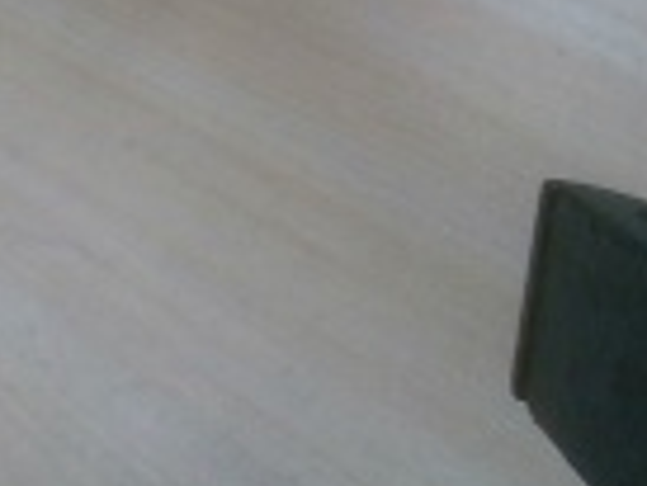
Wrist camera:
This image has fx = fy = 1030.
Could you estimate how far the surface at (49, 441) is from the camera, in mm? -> 139mm
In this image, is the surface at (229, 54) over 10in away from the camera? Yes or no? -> No
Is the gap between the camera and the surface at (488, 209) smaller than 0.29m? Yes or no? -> Yes
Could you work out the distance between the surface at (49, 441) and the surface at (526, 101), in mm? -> 99mm
